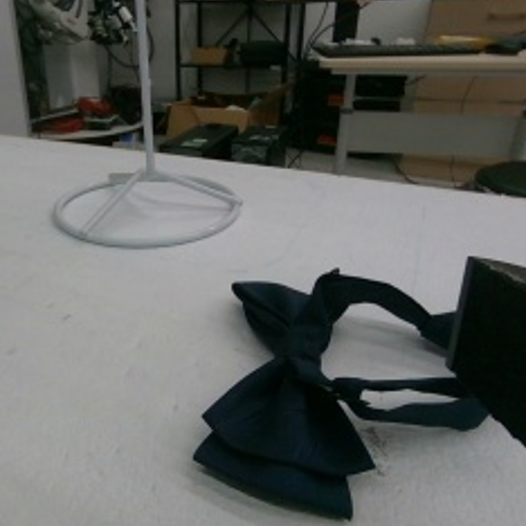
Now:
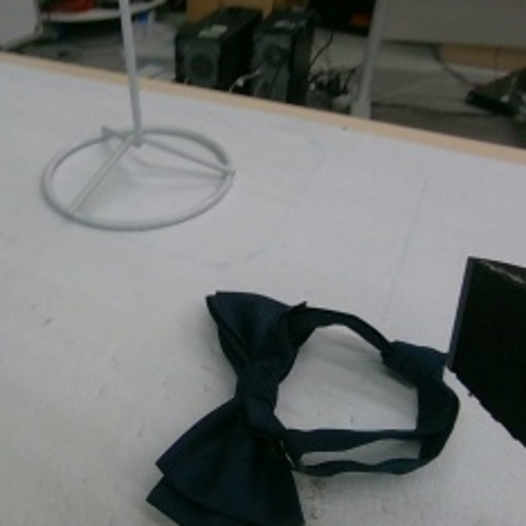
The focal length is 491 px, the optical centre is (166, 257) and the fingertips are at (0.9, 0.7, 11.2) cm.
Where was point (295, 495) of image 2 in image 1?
[359, 441]
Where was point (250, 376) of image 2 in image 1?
[290, 341]
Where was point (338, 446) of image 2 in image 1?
[398, 385]
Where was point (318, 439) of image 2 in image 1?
[373, 383]
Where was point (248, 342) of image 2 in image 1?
[283, 312]
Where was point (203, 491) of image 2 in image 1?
[258, 442]
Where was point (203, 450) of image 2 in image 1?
[250, 409]
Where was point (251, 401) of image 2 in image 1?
[296, 359]
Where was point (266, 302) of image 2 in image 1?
[292, 291]
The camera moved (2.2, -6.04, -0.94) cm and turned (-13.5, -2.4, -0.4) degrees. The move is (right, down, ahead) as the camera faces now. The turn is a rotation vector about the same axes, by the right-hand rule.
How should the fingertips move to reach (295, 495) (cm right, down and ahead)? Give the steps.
Same point in image 1: (359, 441)
Lens distortion: small
Without the rotation = (359, 441) rotated by (13.5, 2.4, 0.4) degrees = (370, 321)
Parallax in y = 321 − 495 = -174 px
Pixels from centre = 321 − 257 = 64 px
Depth = (focal length × move down − pixels from centre × move ahead) / parallax = (491 × (-6.04) − 64 × (-0.94)) / (-174) = (-2965.64 − (-60.16)) / (-174) = -2905.48 / (-174) = 16.7 cm
Right of the camera = (x − centre x) × depth / focal length = (295 − 166) × 16.7 / 491 = 4.4 cm
Down from the camera = (y − centre y) × depth / focal length = (495 − 257) × 16.7 / 491 = 8.1 cm
Offset = (right, down, depth) − fingertips = (4.4, 8.1, 16.7) − (0.9, 0.7, 11.2) = (3.5, 7.4, 5.5) cm
Between the fingers? no
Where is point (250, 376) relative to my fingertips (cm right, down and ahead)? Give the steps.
Same point in image 1: (290, 341)
Lens distortion: small
Without the rotation = (290, 341) rotated by (13.5, 2.4, 0.4) degrees = (310, 226)
Parallax in y = 226 − 376 = -150 px
Pixels from centre = 226 − 257 = -31 px
Depth = (focal length × move down − pixels from centre × move ahead) / parallax = (491 × (-6.04) − (-31) × (-0.94)) / (-150) = (-2965.64 − 29.14) / (-150) = -2994.78 / (-150) = 20.0 cm
Right of the camera = (x − centre x) × depth / focal length = (250 − 166) × 20.0 / 491 = 3.4 cm
Down from the camera = (y − centre y) × depth / focal length = (376 − 257) × 20.0 / 491 = 4.8 cm
Offset = (right, down, depth) − fingertips = (3.4, 4.8, 20.0) − (0.9, 0.7, 11.2) = (2.5, 4.1, 8.8) cm
Between the fingers? no
